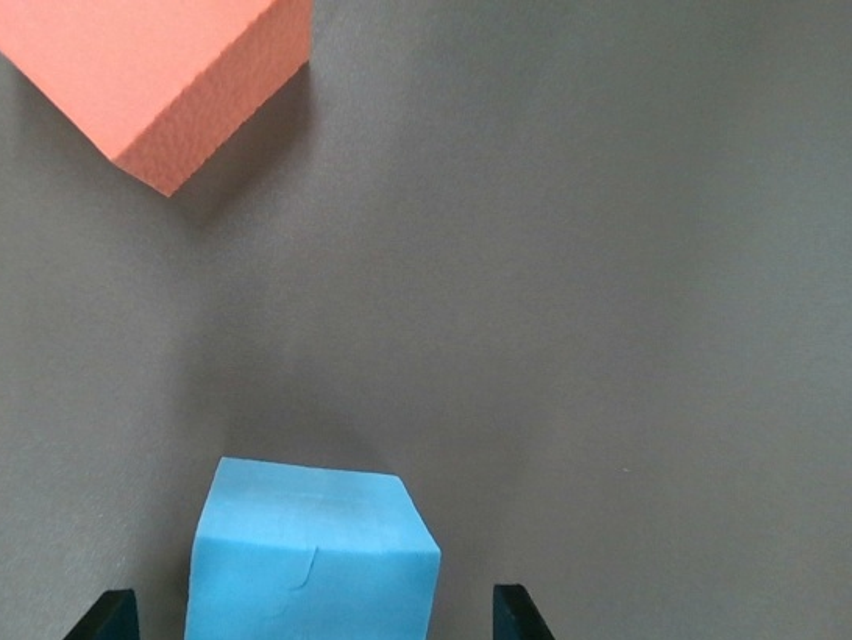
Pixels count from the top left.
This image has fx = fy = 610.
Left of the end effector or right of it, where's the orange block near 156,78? left
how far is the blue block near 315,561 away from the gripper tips approx. 3.1 cm
